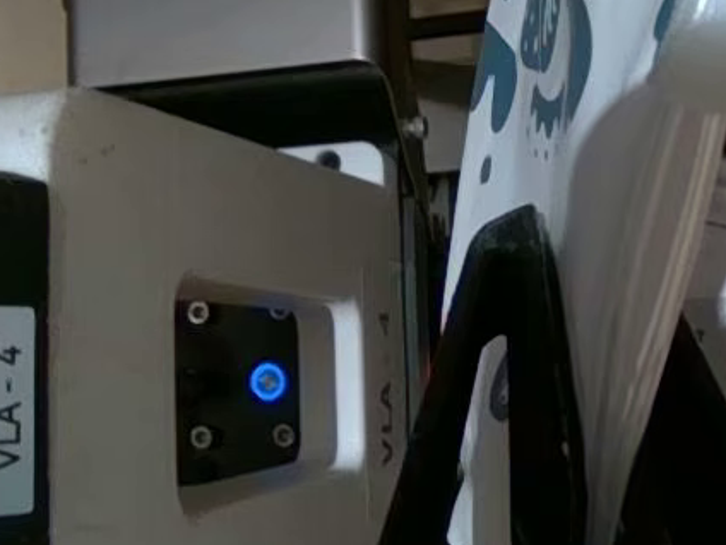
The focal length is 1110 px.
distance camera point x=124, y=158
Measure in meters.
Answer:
About 0.262m
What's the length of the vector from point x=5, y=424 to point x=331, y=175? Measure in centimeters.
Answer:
About 19.8cm
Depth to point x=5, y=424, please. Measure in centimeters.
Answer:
About 22.2cm
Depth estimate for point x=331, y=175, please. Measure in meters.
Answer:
About 0.400m
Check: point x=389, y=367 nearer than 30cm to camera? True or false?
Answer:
False
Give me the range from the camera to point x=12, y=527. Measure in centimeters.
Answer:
About 22.2cm
